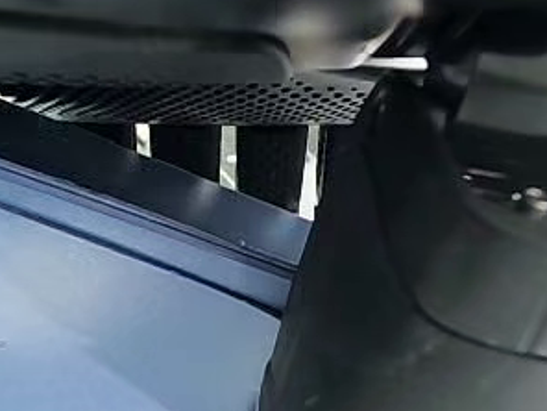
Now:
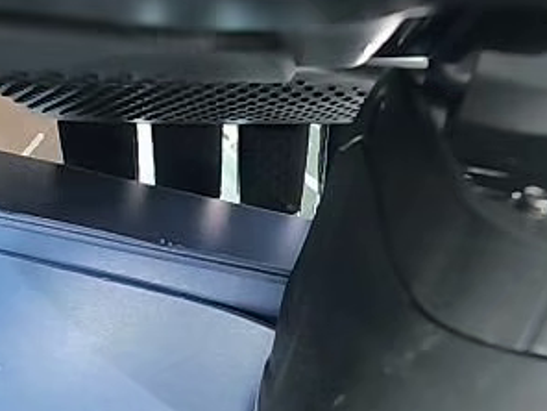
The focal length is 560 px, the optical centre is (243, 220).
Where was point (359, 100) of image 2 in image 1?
on the gripper
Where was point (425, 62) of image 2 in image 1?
on the gripper
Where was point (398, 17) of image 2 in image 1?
on the gripper
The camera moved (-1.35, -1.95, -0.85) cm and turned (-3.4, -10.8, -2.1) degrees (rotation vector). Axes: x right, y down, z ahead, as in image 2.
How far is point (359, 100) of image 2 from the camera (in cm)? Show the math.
In image 1: it moves with the camera, so can't triangulate
Depth by eye ≈ 8.6 cm
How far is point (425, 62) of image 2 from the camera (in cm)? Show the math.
In image 1: it moves with the camera, so can't triangulate
Depth by eye ≈ 6.6 cm
